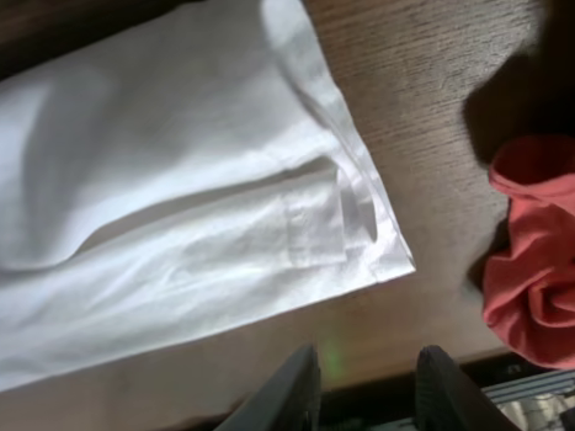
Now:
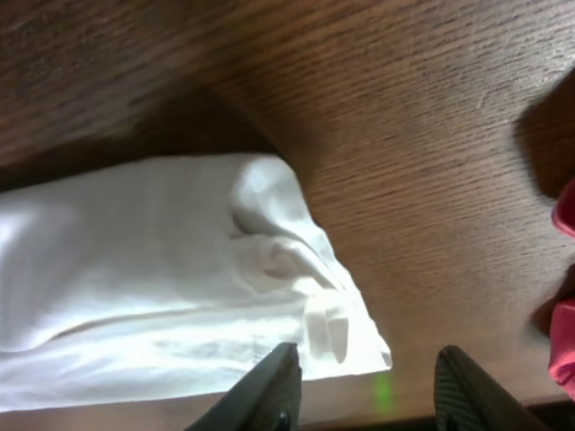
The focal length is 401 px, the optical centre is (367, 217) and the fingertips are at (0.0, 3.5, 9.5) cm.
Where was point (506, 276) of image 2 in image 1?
[451, 232]
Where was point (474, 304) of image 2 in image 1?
[426, 259]
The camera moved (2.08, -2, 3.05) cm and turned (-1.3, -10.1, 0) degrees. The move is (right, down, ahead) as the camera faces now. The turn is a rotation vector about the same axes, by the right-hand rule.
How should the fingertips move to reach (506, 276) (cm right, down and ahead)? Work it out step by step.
In image 1: (451, 232)
Lens distortion: small
Without the rotation = (451, 232) rotated by (1.3, 10.1, 0) degrees = (528, 223)
Disparity in y = 223 - 276 = -53 px
Pixels from centre = 223 - 217 = 6 px
Depth = (focal length × move down - pixels from centre × move ahead) / disparity = (401 × (-2) - 6 × 3.05) / (-53) = (-802 - 18.3) / (-53) = -820.3 / (-53) = 15.5 cm
Right of the camera = (x - centre x) × depth / focal length = (506 - 367) × 15.5 / 401 = 5.4 cm
Down from the camera = (y - centre y) × depth / focal length = (276 - 217) × 15.5 / 401 = 2.3 cm
From the fingertips = (right, down, depth) - fingertips = (5.4, 2.3, 15.5) - (0.0, 3.5, 9.5) = (5.4, -1.2, 6.0) cm
Between the fingers? no
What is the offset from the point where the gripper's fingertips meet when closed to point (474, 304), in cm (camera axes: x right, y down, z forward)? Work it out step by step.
In image 1: (426, 259)
Lens distortion: small
Without the rotation = (426, 259) rotated by (1.3, 10.1, 0) degrees = (501, 251)
Disparity in y = 251 - 304 = -53 px
Pixels from centre = 251 - 217 = 34 px
Depth = (focal length × move down - pixels from centre × move ahead) / disparity = (401 × (-2) - 34 × 3.05) / (-53) = (-802 - 103.7) / (-53) = -905.7 / (-53) = 17.1 cm
Right of the camera = (x - centre x) × depth / focal length = (474 - 367) × 17.1 / 401 = 4.6 cm
Down from the camera = (y - centre y) × depth / focal length = (304 - 217) × 17.1 / 401 = 3.7 cm
From the fingertips = (right, down, depth) - fingertips = (4.6, 3.7, 17.1) - (0.0, 3.5, 9.5) = (4.6, 0.2, 7.6) cm
Between the fingers? no
